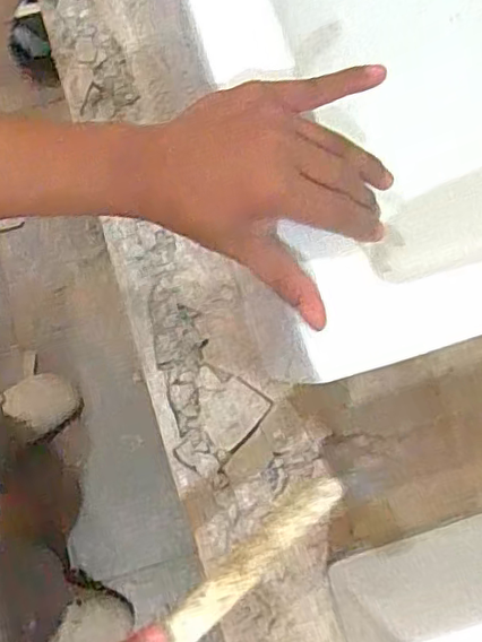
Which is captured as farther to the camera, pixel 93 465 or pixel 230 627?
pixel 93 465

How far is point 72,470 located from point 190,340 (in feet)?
2.761

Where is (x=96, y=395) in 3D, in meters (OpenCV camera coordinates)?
(-0.279, 0.141, 1.258)

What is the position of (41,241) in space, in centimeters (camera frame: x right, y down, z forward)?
(-40.3, -16.1, 128.0)

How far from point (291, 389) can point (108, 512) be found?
851 millimetres

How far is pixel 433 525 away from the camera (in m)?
0.501

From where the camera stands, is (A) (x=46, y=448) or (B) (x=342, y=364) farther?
(A) (x=46, y=448)

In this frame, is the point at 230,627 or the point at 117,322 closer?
the point at 230,627

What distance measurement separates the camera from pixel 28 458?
1.217m

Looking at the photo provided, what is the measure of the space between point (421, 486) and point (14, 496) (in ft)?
2.980

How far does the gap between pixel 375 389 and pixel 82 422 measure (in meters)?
0.860

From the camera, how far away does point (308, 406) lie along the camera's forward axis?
0.491 m

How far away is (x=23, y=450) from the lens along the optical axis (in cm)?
121.5

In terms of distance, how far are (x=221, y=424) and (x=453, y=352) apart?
0.178 metres

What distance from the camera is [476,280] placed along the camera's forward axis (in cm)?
35.6

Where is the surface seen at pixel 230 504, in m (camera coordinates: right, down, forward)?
(-0.010, 0.127, 0.478)

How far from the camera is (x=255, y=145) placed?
0.299 meters

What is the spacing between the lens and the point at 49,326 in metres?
1.270

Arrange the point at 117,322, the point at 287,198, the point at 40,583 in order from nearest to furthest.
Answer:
the point at 287,198 → the point at 40,583 → the point at 117,322

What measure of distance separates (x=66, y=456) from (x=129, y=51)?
909mm

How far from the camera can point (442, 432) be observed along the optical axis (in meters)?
0.507

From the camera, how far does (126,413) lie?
1.264 metres

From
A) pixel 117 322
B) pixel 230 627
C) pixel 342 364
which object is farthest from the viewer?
pixel 117 322
